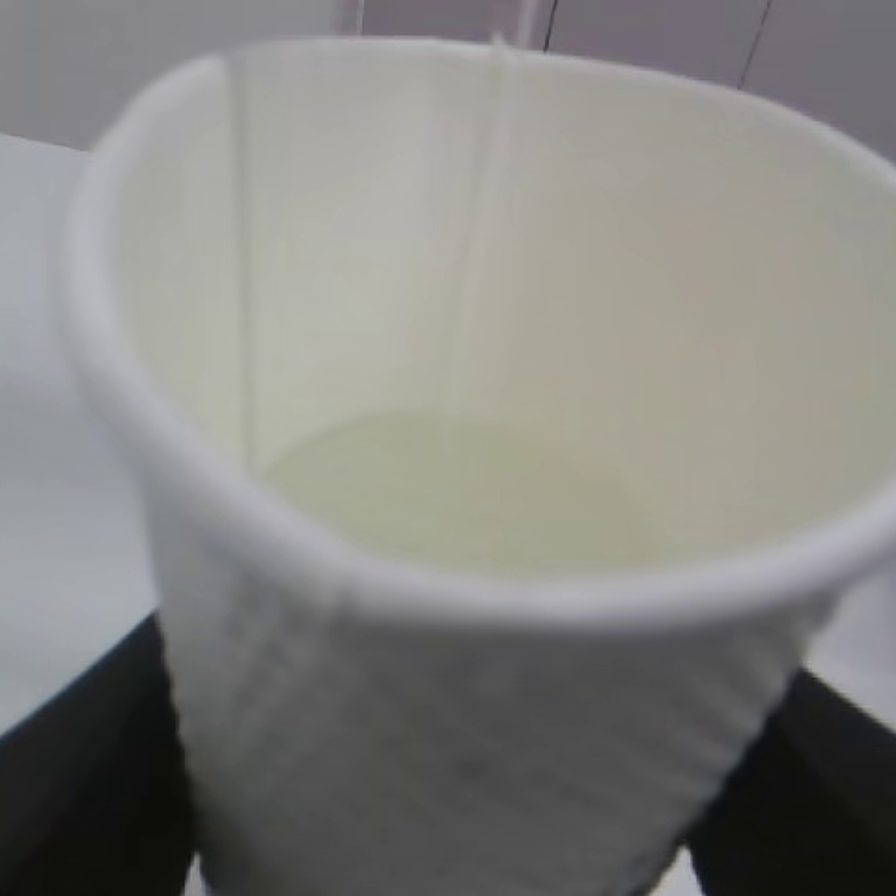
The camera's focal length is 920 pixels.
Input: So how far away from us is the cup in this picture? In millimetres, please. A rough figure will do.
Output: 107
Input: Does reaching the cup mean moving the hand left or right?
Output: right
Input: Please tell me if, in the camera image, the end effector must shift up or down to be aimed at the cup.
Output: up
